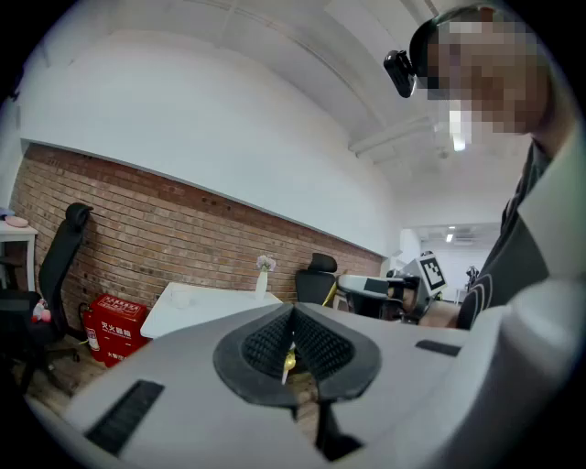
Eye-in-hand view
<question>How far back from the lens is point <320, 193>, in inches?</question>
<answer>55</answer>
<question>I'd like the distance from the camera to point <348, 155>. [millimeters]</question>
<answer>1762</answer>
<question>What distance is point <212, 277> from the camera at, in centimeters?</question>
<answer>94</answer>
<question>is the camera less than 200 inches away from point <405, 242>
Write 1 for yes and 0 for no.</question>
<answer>1</answer>
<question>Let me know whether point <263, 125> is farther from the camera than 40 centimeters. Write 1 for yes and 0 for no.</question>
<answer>1</answer>
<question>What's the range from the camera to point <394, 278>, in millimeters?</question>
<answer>182</answer>
